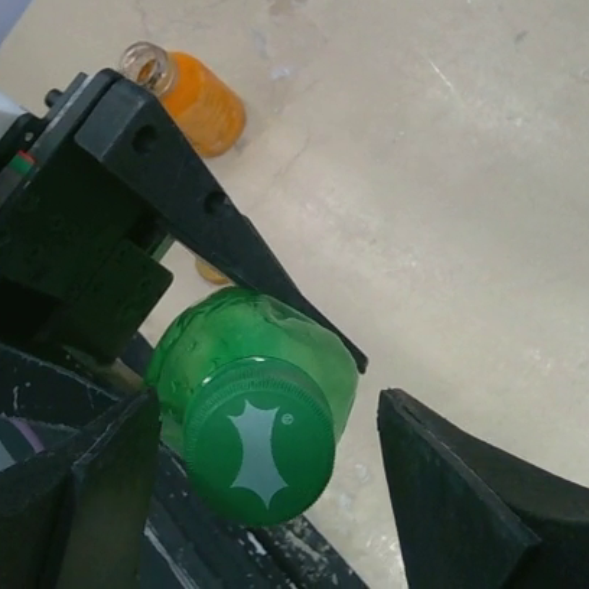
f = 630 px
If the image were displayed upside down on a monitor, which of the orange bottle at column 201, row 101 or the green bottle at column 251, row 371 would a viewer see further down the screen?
the orange bottle
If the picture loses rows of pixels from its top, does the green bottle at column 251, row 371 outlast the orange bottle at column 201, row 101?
yes
